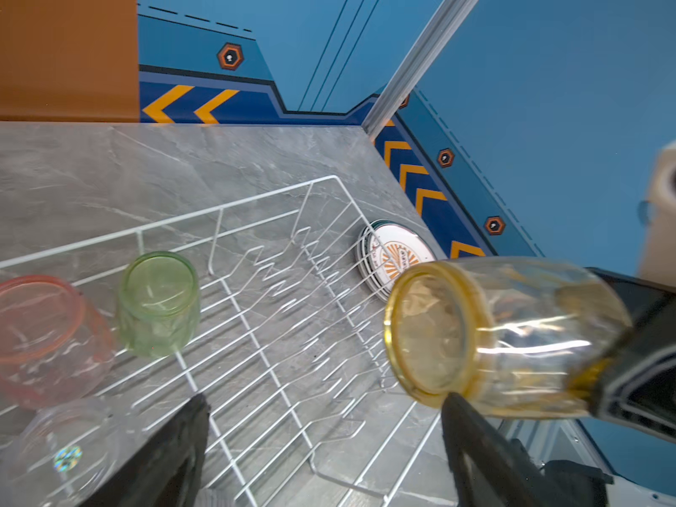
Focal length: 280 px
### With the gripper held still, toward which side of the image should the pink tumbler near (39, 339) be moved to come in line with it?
right

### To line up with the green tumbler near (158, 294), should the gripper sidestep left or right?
left

